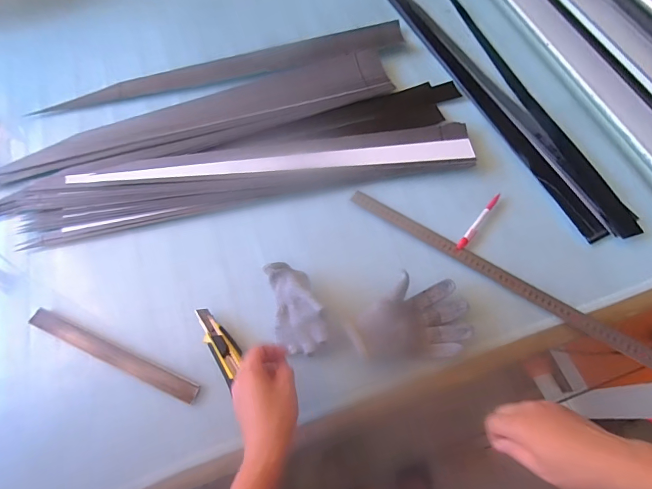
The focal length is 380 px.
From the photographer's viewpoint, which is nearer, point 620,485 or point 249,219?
point 620,485

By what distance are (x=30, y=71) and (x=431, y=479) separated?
151.1 cm

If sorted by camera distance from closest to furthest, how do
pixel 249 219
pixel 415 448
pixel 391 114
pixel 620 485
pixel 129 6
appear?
pixel 620 485, pixel 249 219, pixel 391 114, pixel 129 6, pixel 415 448

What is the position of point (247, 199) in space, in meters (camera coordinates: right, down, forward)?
(-0.147, -0.084, 0.707)

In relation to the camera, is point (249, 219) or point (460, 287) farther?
point (249, 219)

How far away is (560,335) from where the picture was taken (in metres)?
0.58

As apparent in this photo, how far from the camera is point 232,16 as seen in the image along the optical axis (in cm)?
94.8

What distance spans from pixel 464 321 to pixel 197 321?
1.344 feet

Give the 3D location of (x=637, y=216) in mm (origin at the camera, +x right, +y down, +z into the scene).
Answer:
(531, -47, 647)

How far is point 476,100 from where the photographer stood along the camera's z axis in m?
0.78

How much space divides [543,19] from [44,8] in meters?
1.27

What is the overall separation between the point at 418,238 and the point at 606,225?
31.6 cm

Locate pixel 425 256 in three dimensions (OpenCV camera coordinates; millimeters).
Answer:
(161, 20, 614)

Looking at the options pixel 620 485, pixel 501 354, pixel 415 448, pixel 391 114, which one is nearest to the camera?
pixel 620 485

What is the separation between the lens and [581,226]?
647 mm

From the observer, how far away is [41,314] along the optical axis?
60.2cm

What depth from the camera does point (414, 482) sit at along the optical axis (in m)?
1.09

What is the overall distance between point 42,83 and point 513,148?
103.1 centimetres

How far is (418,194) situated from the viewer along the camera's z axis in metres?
0.70

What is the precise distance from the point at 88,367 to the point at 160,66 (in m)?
0.67

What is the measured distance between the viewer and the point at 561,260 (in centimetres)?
63.3

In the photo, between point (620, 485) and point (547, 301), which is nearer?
point (620, 485)

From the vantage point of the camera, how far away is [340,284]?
0.61 m
